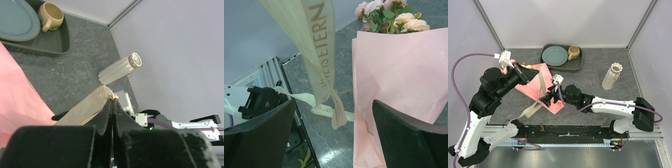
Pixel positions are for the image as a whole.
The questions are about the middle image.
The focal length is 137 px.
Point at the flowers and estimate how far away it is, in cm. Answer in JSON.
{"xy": [388, 16], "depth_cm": 46.1}
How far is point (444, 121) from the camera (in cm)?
30.8
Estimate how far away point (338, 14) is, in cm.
61.0
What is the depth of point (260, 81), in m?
0.56
